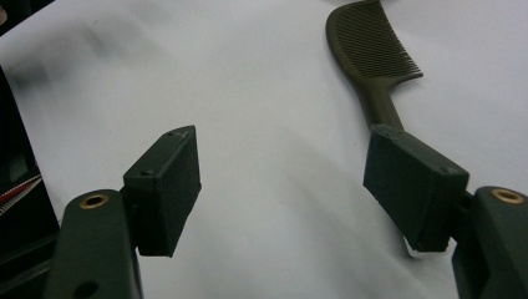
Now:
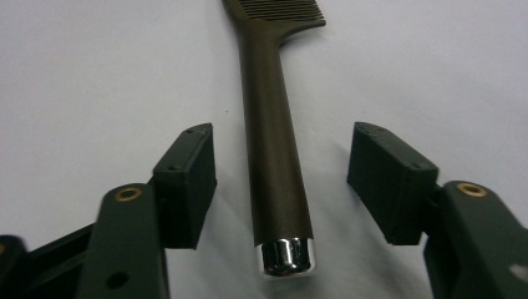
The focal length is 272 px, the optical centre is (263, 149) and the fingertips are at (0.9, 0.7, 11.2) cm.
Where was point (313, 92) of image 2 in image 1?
[420, 127]
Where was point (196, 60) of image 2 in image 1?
[322, 107]
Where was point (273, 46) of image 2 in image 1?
[388, 96]
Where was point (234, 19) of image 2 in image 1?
[350, 76]
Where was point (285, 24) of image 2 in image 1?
[392, 77]
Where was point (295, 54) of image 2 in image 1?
[400, 99]
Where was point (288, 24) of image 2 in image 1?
[394, 77]
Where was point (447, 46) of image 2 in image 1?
out of view
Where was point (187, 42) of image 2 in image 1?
[312, 94]
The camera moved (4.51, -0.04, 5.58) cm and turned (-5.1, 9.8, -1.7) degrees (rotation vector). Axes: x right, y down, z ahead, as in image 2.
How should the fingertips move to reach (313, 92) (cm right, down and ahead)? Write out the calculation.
In image 1: (420, 127)
Lens distortion: small
With the camera's turn undone = (420, 127) rotated by (5.1, -9.8, 1.7) degrees = (365, 109)
Disparity in x = 365 - 313 = 52 px
Pixels from centre = 365 - 263 = 102 px
Depth = (focal length × move right - pixels from centre × move ahead) / disparity = (272 × 4.51 - 102 × 5.58) / 52 = (1226.72 - 569.16) / 52 = 657.56 / 52 = 12.6 cm
Right of the camera = (x - centre x) × depth / focal length = (313 - 263) × 12.6 / 272 = 2.3 cm
Down from the camera = (y - centre y) × depth / focal length = (92 - 149) × 12.6 / 272 = -2.6 cm
Offset = (right, down, depth) - fingertips = (2.3, -2.6, 12.6) - (0.9, 0.7, 11.2) = (1.4, -3.3, 1.4) cm
Is that point where the fingertips would close? no
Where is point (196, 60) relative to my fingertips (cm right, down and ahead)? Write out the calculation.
In image 1: (322, 107)
Lens distortion: small
With the camera's turn undone = (322, 107) rotated by (5.1, -9.8, 1.7) degrees = (277, 84)
Disparity in x = 277 - 196 = 81 px
Pixels from centre = 277 - 263 = 14 px
Depth = (focal length × move right - pixels from centre × move ahead) / disparity = (272 × 4.51 - 14 × 5.58) / 81 = (1226.72 - 78.12) / 81 = 1148.6 / 81 = 14.2 cm
Right of the camera = (x - centre x) × depth / focal length = (196 - 263) × 14.2 / 272 = -3.5 cm
Down from the camera = (y - centre y) × depth / focal length = (60 - 149) × 14.2 / 272 = -4.6 cm
Offset = (right, down, depth) - fingertips = (-3.5, -4.6, 14.2) - (0.9, 0.7, 11.2) = (-4.4, -5.3, 3.0) cm
Is that point where the fingertips would close? no
